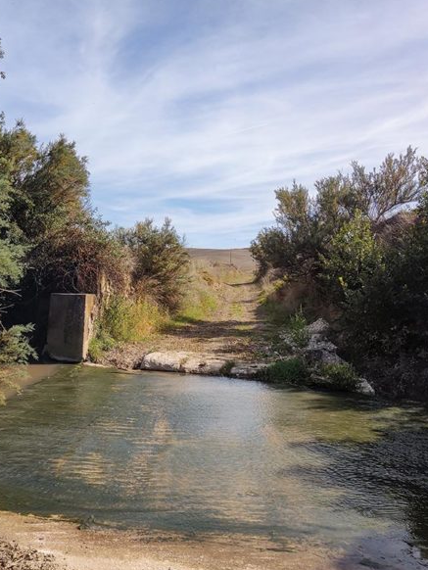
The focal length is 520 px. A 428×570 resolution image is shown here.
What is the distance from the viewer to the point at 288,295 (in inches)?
922

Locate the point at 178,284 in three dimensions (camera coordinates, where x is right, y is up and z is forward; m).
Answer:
(-1.45, 0.00, 21.21)

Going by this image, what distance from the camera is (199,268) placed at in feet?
107

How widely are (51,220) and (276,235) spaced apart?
9994 millimetres

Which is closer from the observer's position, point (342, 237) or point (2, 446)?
point (2, 446)

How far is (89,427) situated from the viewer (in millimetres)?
7866

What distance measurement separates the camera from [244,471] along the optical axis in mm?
6233

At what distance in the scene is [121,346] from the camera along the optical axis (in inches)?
612

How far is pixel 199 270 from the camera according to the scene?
103ft

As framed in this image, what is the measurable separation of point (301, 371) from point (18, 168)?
10.2 m

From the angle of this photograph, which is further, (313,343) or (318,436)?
(313,343)

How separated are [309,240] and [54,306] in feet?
36.8

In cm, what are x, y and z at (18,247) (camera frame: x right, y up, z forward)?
(-346, 66, 907)

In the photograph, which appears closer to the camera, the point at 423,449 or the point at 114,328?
the point at 423,449

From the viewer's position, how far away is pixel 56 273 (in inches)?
590

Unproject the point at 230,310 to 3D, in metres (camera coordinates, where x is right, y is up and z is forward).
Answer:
(0.81, -1.31, 25.76)

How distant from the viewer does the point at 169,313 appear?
2117 centimetres

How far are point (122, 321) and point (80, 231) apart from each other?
309 cm

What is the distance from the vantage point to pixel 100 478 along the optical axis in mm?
5741

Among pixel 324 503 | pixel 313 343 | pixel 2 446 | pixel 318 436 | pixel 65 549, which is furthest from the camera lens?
pixel 313 343

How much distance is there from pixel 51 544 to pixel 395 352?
33.1 ft

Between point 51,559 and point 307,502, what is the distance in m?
2.80

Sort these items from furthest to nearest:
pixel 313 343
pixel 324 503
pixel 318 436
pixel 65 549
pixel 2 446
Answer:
1. pixel 313 343
2. pixel 318 436
3. pixel 2 446
4. pixel 324 503
5. pixel 65 549
